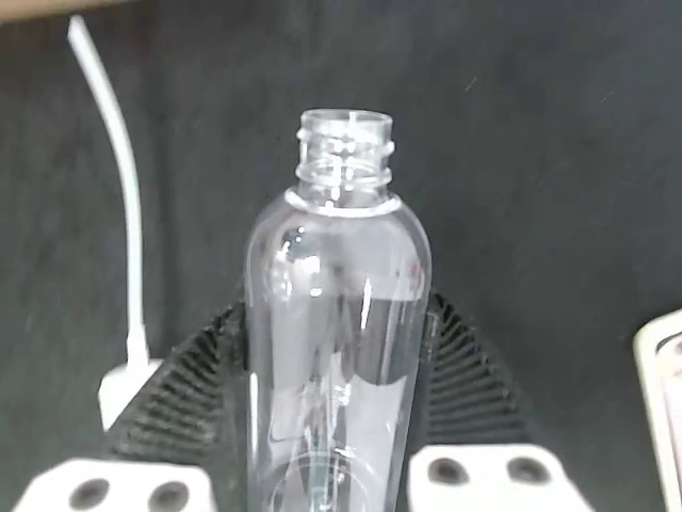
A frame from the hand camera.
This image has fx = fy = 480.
How much farther into the scene does the surface at x=35, y=192 lie than the surface at x=526, y=485?
72 millimetres
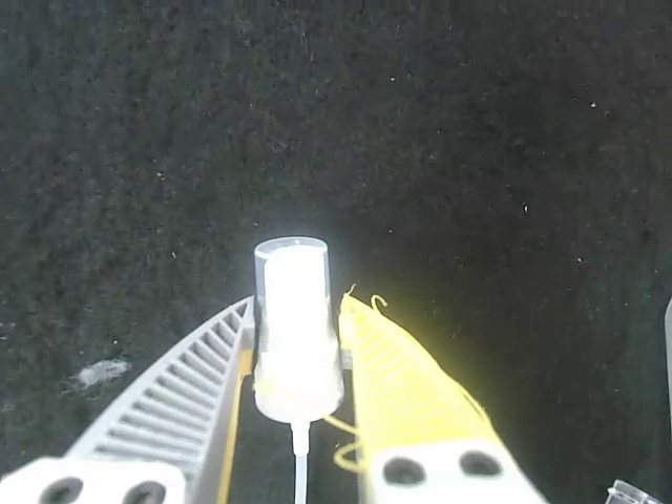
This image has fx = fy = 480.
How much farther into the scene does the surface at x=633, y=223 lie than the surface at x=34, y=140?
23 millimetres
